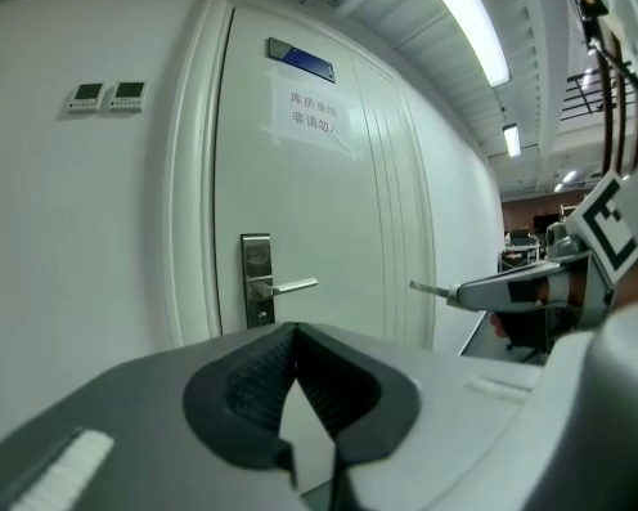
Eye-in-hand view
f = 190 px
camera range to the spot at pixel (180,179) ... 0.315 m.
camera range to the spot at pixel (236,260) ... 0.403 m.
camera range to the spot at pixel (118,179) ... 0.251 m.
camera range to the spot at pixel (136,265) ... 0.286 m.
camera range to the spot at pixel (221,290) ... 0.387 m.
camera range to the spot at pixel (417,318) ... 0.866 m.
